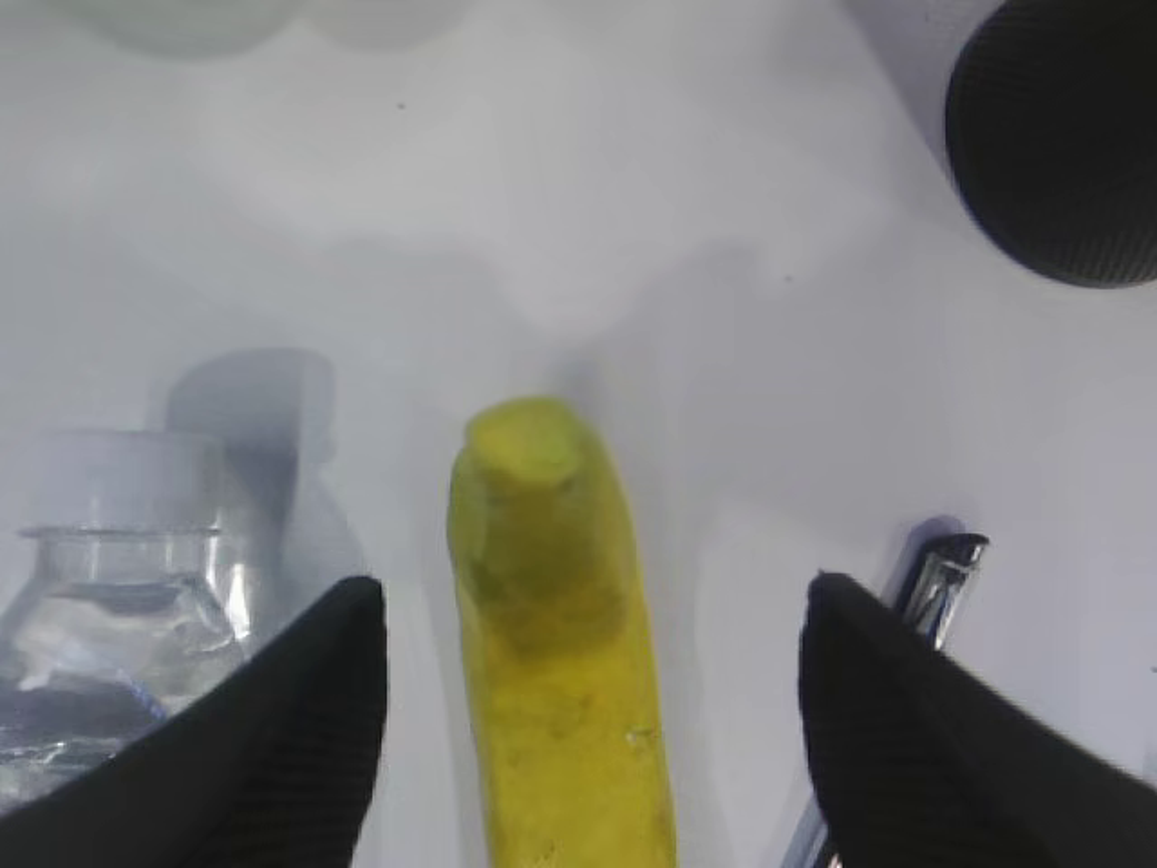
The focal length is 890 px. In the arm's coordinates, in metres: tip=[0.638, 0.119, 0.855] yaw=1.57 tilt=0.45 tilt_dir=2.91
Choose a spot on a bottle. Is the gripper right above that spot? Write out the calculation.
Bottle: at (118, 637)
Spot straight below the gripper: (563, 588)
Gap right in the picture ≈ -0.078 m
Gap up in the picture ≈ -0.008 m
Picture right, in the arm's axes = (cos(yaw), sin(yaw)) = (cos(1.57), sin(1.57)) = (0.001, 1.000)
Picture up, in the arm's axes = (-sin(yaw), cos(yaw)) = (-1.000, 0.001)
Move = gap right * picture right + gap up * picture up = -0.078 * (0.001, 1.000) + (-0.008) * (-1.000, 0.001) = (0.008, -0.078) m
New position = tip + move = (0.638, 0.119) + (0.008, -0.078) = (0.646, 0.041) m
Distance to move = sqrt(0.008^2 + (-0.078)^2) = 0.078 m
Lined up (within 0.02 m)? 0.078 >= 0.02, so no
